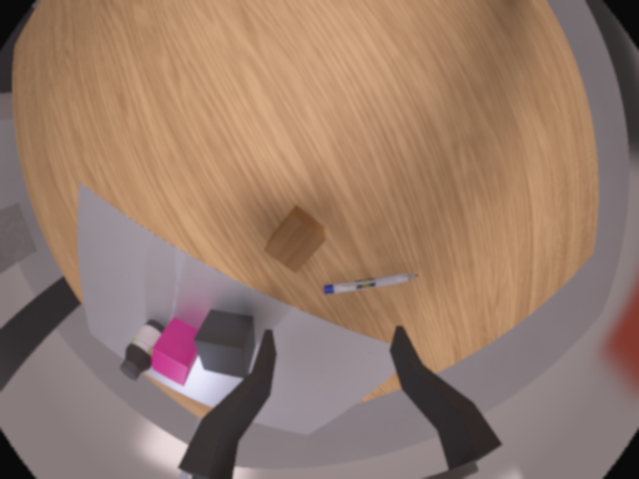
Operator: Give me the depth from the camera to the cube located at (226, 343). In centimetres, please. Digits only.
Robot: 21.9
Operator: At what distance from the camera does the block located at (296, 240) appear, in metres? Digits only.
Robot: 0.194
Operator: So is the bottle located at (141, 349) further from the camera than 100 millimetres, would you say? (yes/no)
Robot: yes
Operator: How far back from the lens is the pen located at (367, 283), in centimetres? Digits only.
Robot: 24.5
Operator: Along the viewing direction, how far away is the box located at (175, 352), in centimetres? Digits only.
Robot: 22.8
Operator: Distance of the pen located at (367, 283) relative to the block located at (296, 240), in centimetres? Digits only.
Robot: 10.0
